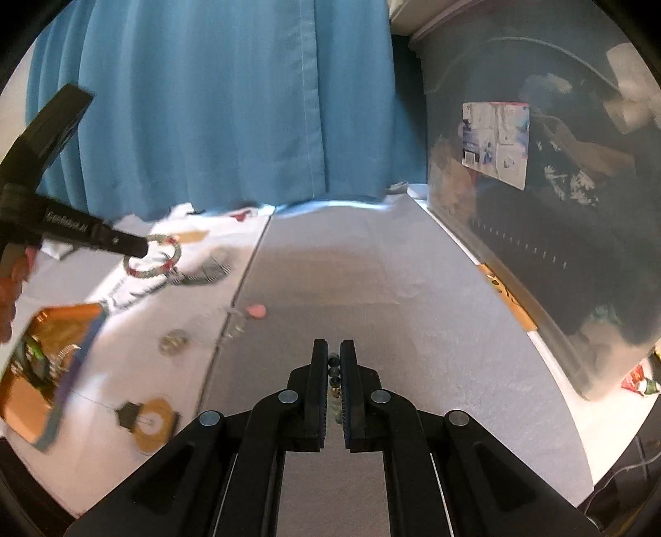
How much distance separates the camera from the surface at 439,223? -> Close to 17.6 in.
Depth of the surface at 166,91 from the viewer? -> Maybe 15.6 in.
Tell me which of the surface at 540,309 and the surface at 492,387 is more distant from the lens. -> Farther: the surface at 540,309
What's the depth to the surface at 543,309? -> About 8.9 in.
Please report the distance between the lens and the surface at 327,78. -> 15.8 in.
